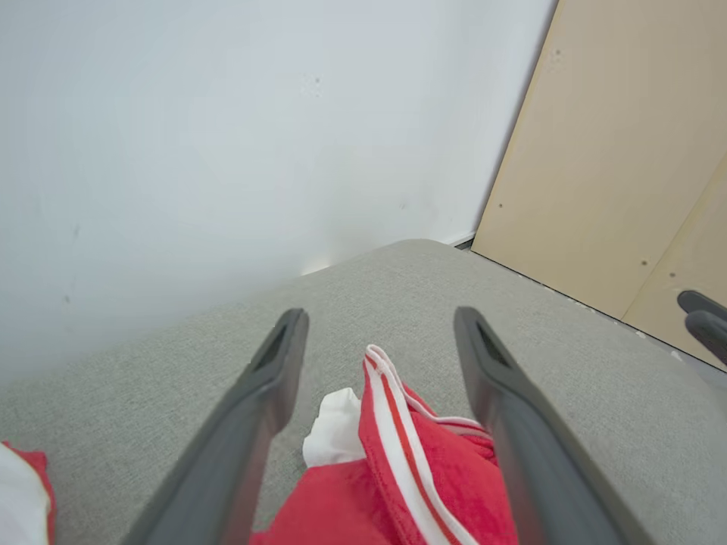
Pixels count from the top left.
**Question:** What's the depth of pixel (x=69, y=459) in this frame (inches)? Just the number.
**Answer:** 9.2

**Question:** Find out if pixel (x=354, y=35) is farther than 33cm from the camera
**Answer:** yes

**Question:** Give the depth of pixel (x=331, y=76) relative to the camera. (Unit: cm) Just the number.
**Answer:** 58.8

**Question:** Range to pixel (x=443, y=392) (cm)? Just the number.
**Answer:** 31.4

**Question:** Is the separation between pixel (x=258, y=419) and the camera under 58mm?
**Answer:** no

